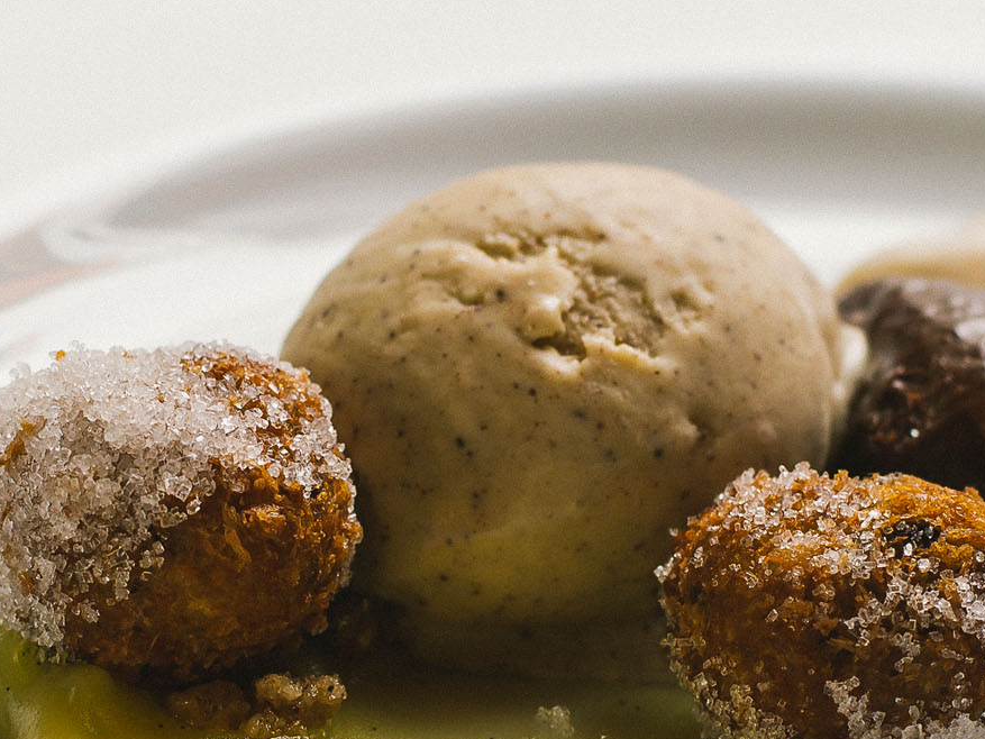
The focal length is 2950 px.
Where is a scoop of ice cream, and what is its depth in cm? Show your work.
Pixel: (558, 399)
Opposite edges: (370, 592), (747, 210)
Span in pixels = sqrt((747 - 370)**2 + (592 - 210)**2) = 537 px
True span ~ 4.9 cm
Depth = focal length * true span / span in pixels = 2950 * 4.9 / 537 = 26.9 cm
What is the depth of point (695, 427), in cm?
26.8
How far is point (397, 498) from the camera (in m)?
0.27
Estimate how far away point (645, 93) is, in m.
0.36
